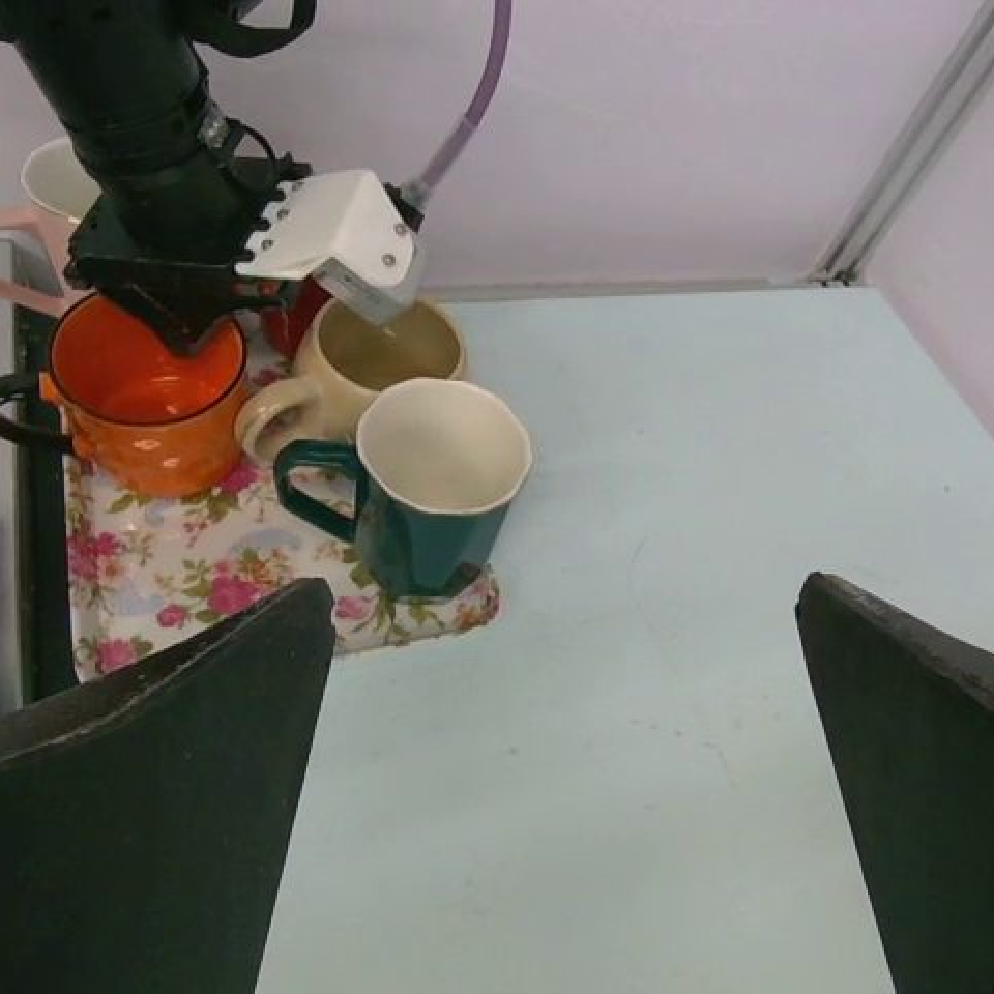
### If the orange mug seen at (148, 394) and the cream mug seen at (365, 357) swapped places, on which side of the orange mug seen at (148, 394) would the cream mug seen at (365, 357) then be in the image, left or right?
Left

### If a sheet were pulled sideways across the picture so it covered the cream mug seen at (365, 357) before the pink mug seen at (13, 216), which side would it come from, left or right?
Right

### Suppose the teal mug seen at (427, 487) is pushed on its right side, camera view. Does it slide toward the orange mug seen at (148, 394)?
Yes

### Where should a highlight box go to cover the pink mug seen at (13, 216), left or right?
Left

